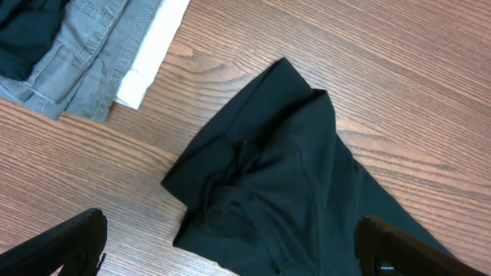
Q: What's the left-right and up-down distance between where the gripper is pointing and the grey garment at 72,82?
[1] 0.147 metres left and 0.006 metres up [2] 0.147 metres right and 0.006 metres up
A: [1]
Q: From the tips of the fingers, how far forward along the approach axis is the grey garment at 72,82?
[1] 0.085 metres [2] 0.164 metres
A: [2]
